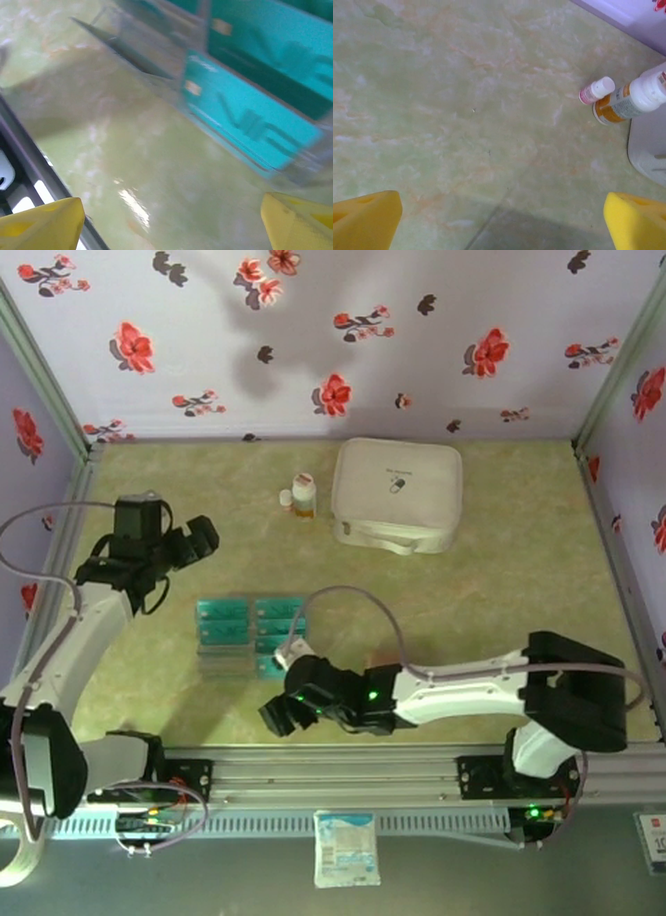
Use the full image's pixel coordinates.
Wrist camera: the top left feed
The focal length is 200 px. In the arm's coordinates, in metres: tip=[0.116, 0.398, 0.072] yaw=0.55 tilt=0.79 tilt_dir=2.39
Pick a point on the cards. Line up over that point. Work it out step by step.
Cards: at (249, 122)
Going straight down, the gripper lands at: (193, 199)
Offset right in the picture ≈ 0.042 m
Offset up in the picture ≈ 0.044 m
Picture right, in the arm's axes = (cos(yaw), sin(yaw)) = (cos(0.55), sin(0.55)) = (0.853, 0.523)
Picture up, in the arm's axes = (-sin(yaw), cos(yaw)) = (-0.523, 0.853)
Move = offset right × picture right + offset up × picture up = 0.042 × (0.853, 0.523) + 0.044 × (-0.523, 0.853) = (0.013, 0.059) m
Target = tip + move = (0.116, 0.398) + (0.013, 0.059) = (0.129, 0.457) m
Length of the move = √(0.013² + 0.059²) = 0.060 m
Lined up before moving (within 0.02 m)? 0.060 ≥ 0.02, so no
